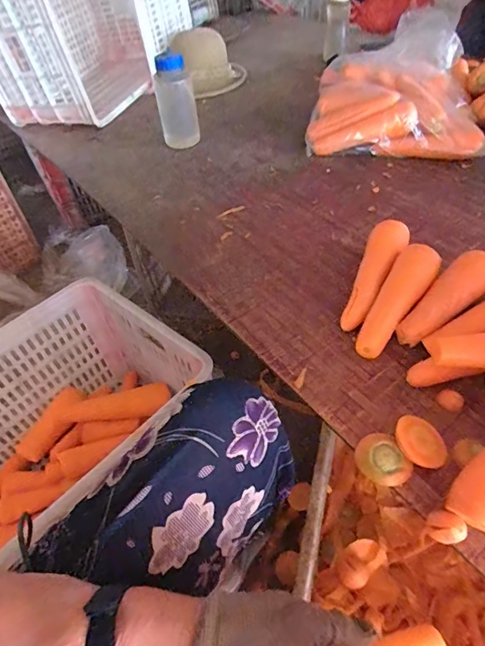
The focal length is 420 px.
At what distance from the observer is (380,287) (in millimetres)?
558

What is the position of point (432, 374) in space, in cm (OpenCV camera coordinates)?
(21.5, 6.0, 46.8)

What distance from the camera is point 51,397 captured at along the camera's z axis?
33.31 inches

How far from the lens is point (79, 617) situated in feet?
0.91

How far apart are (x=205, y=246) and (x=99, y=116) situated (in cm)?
65.3

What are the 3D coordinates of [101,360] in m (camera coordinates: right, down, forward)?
(-0.306, 0.083, 0.906)

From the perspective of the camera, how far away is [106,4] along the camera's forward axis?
4.259ft

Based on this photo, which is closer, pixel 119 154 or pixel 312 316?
pixel 312 316

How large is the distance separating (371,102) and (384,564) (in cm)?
79.0

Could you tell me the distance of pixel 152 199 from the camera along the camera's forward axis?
809 mm

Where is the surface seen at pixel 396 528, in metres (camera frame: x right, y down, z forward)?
(0.196, 0.261, 0.514)

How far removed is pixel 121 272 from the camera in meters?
1.16

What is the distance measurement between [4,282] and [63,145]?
40.0cm

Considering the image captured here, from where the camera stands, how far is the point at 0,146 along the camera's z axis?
65.27 inches

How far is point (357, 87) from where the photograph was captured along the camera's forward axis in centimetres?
86.1

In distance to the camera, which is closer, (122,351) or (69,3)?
(122,351)

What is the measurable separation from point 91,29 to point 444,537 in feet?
5.40

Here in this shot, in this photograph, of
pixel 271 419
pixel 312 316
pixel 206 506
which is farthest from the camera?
pixel 312 316

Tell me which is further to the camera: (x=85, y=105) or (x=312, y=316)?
(x=85, y=105)

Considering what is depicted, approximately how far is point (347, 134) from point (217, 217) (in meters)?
0.33

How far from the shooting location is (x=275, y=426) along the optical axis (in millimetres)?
390

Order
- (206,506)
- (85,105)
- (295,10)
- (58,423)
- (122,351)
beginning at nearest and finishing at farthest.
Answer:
(206,506)
(58,423)
(122,351)
(85,105)
(295,10)

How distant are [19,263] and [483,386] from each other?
1272 mm
